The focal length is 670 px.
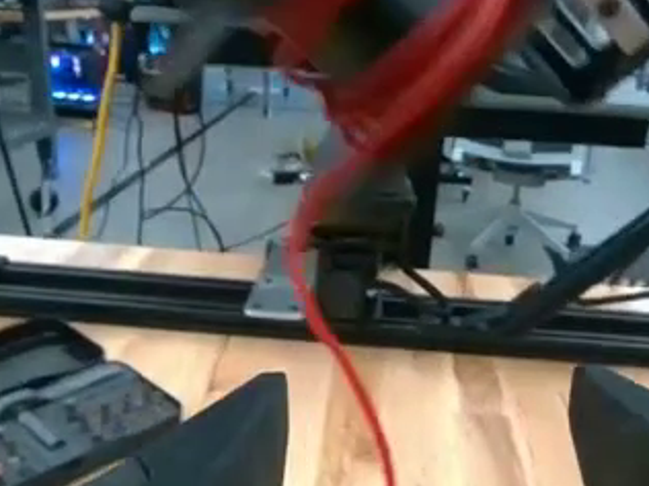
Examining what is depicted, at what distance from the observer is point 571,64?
8.16 inches

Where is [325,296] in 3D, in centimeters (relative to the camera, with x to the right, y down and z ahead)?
(0.2, 4.6, 57.0)

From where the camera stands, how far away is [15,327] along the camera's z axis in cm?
53.7

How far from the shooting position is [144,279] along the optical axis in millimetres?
631

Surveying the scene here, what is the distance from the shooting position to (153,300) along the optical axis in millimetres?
601

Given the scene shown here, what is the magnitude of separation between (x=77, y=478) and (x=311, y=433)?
148 mm

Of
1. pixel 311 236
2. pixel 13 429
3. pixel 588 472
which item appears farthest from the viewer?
pixel 311 236

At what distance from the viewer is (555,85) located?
0.209 meters

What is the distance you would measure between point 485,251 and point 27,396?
2584 mm

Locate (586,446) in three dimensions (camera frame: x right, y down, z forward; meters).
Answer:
(0.039, 0.030, 0.095)

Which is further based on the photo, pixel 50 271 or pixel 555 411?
pixel 50 271

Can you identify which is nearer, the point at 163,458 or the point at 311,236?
the point at 163,458

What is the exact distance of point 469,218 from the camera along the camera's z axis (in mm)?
3210

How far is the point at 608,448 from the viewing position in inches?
3.44

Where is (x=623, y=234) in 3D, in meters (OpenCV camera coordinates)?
(0.242, -0.007, 0.523)

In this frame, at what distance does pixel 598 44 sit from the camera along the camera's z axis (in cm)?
20.1

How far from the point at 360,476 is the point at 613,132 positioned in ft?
2.379

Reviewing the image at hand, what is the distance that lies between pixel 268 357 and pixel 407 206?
16.7cm

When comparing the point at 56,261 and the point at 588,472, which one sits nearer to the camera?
the point at 588,472

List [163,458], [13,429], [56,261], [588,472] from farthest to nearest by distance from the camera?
[56,261], [13,429], [588,472], [163,458]

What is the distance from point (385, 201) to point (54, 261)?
359 millimetres

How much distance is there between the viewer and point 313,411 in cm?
47.7

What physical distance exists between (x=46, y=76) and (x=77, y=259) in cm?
277.1
